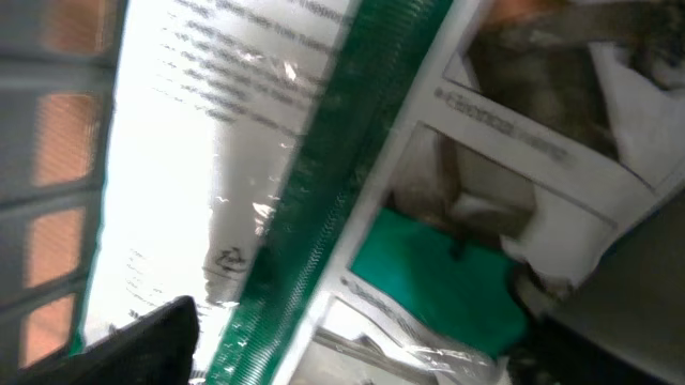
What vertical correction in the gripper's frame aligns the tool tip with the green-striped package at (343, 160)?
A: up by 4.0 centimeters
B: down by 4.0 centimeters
A
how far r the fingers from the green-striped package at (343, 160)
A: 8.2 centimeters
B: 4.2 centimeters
B
